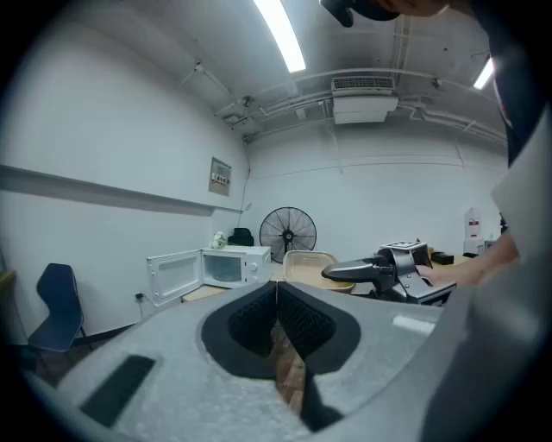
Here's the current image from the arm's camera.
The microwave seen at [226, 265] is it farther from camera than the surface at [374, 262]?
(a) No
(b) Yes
(b) Yes
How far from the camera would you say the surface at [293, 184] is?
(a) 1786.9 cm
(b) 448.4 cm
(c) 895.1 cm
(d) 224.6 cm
(d) 224.6 cm
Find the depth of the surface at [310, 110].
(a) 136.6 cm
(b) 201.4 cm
(b) 201.4 cm
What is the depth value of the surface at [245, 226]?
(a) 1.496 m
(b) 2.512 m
(b) 2.512 m
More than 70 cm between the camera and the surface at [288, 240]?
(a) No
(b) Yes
(b) Yes
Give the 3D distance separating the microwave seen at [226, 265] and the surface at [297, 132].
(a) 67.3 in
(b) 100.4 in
(b) 100.4 in
